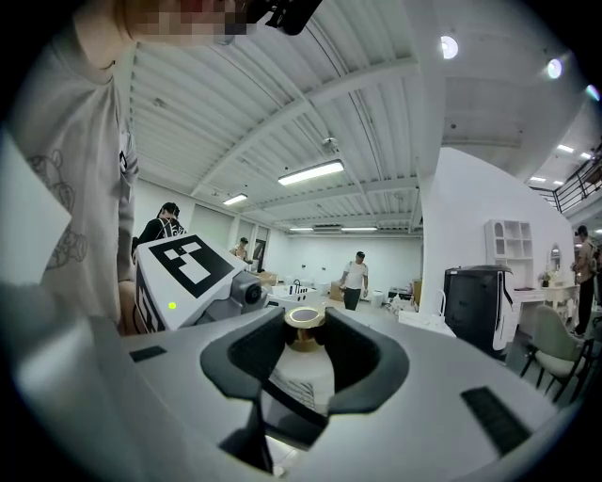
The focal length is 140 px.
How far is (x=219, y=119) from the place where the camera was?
1.402 m

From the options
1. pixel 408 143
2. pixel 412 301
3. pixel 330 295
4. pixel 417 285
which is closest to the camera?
pixel 408 143

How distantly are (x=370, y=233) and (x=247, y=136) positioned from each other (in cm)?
479.3

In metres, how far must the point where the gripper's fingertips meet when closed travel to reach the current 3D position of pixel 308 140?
2.226

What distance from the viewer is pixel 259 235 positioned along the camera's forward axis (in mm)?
6144

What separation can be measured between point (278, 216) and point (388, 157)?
4.375m

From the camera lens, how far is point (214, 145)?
6.256 ft

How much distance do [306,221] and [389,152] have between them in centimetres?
385.4

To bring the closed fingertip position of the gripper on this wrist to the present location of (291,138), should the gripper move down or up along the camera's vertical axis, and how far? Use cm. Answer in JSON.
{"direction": "up", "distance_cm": 151.2}

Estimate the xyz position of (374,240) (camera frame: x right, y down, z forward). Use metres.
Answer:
(2.626, -0.042, 4.955)

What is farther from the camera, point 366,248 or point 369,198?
point 366,248

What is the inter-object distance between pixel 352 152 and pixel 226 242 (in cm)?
524.8

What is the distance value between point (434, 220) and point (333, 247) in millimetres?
4301

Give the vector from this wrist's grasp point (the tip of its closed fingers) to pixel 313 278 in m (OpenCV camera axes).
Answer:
(0.430, 1.508, 5.859)

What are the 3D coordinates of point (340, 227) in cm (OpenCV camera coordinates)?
(134.8, -53.2, 519.1)

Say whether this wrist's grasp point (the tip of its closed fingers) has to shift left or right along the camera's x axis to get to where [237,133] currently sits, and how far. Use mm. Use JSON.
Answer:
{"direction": "left", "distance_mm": 959}

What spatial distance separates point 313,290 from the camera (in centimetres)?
339.4

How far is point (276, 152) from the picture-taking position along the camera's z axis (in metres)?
2.090

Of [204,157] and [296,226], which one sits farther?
[296,226]

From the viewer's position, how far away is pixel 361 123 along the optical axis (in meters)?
1.341

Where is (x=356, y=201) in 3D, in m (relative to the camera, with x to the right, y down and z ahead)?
(1.336, -0.999, 3.393)

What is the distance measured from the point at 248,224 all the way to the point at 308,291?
3.950 metres

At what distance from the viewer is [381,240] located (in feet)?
15.866

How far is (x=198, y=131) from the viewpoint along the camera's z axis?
1.567 metres

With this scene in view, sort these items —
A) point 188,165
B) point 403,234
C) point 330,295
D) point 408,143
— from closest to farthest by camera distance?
point 408,143 < point 188,165 < point 403,234 < point 330,295

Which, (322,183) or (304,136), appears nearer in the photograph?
(304,136)

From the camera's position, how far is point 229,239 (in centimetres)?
521.6
